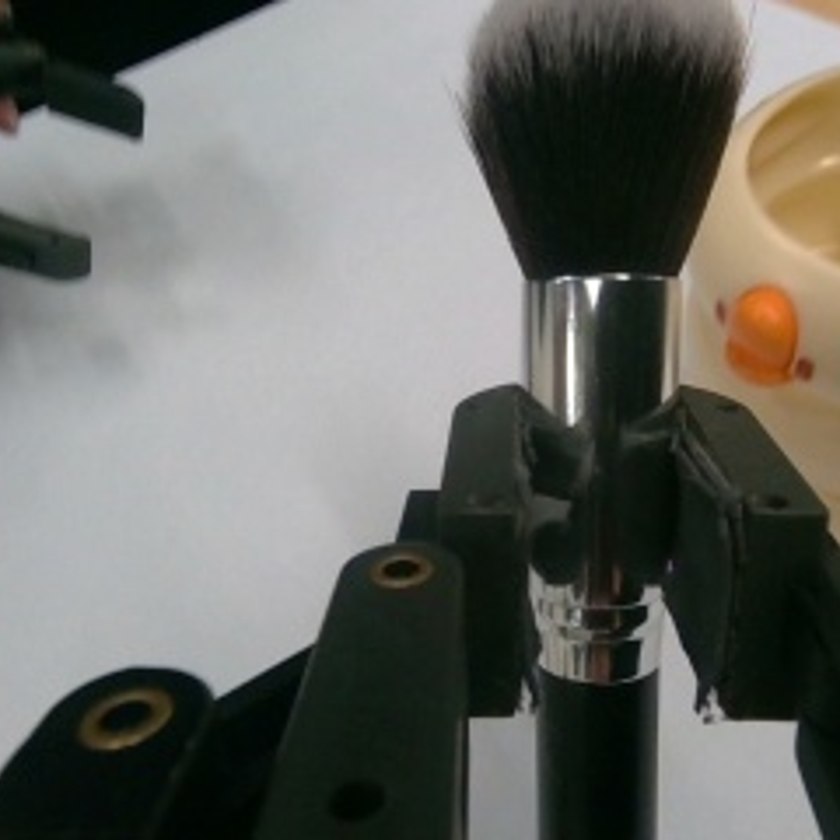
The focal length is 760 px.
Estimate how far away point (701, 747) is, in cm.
19.1
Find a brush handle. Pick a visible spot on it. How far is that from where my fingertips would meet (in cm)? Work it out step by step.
Where the fingertips would meet: pixel (583, 463), depth ≈ 11.2 cm
Brush handle: pixel (593, 719), depth ≈ 9.2 cm
Forward = object depth − fingertip depth = 9.2 − 11.2 = -2.0 cm
Right of the fingertips ≈ 0.0 cm
Down from the fingertips ≈ 3.0 cm
Total distance = √(forward² + right² + down²) = √((-2.0)² + 0.0² + 3.0²) = 3.6 cm
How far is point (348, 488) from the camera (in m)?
0.260
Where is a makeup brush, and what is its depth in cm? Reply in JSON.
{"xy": [603, 78], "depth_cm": 8.4}
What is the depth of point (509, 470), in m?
0.083
